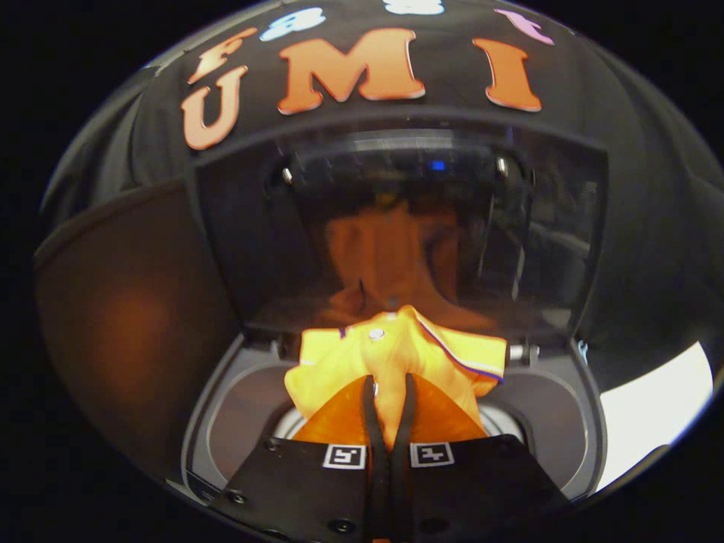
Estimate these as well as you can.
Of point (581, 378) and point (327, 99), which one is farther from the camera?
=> Point (327, 99) is further.
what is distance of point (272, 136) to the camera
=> Point (272, 136) sits about 0.526 m away.
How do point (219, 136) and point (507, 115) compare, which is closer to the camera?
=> Pretty sure it's point (507, 115).
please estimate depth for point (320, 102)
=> Roughly 0.460 m.
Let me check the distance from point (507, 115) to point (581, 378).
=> Somewhere around 0.642 m.
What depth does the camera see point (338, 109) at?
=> Its depth is about 0.468 m.
